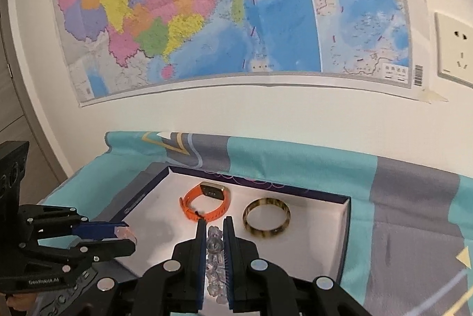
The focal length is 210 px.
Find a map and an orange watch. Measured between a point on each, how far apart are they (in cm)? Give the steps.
Map: pixel (152, 9), depth ≈ 30.0 cm
Orange watch: pixel (210, 190), depth ≈ 31.4 cm
Offset in the image plane ≈ 34.7 cm
Depth offset = 31.4 - 30.0 = 1.4 cm
Straight-line distance = √(offset in the image plane² + depth offset²) = √(34.7² + 1.4²) = 34.7 cm
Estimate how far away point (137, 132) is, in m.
0.519
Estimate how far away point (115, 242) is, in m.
0.169
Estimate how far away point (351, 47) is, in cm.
19.3
